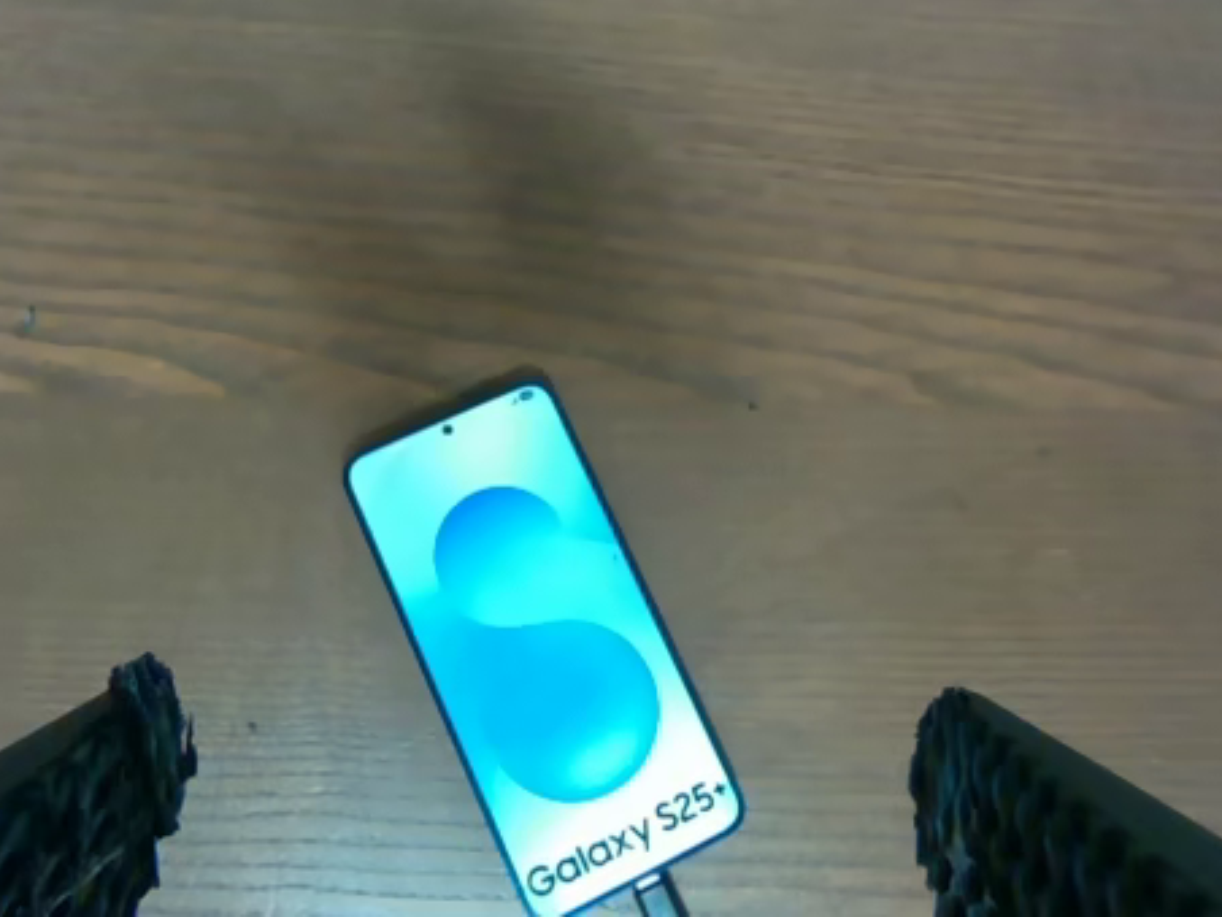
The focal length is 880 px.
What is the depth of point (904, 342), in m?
0.320
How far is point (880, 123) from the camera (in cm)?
33.7
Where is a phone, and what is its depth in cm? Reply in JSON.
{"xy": [582, 731], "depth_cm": 27.4}
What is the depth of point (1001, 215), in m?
0.334
